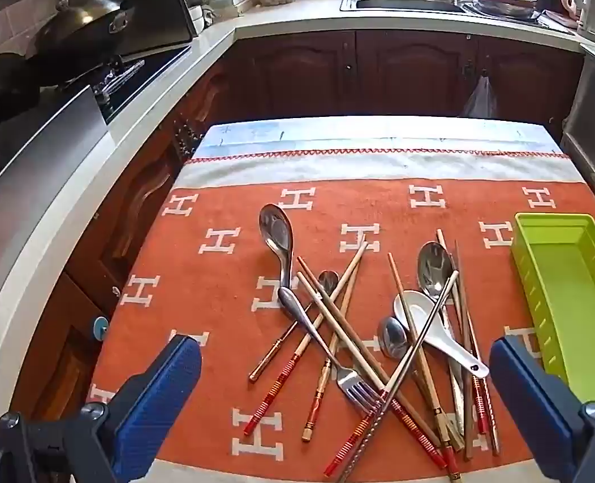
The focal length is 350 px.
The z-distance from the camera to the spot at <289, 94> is 1.02 metres.
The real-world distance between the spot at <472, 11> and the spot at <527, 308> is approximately 1.11 metres.
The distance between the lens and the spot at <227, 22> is 0.95 metres.
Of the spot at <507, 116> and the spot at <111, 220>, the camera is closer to the spot at <111, 220>.
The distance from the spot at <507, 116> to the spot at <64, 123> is 1.20 metres.
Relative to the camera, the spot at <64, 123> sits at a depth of 0.40 metres.
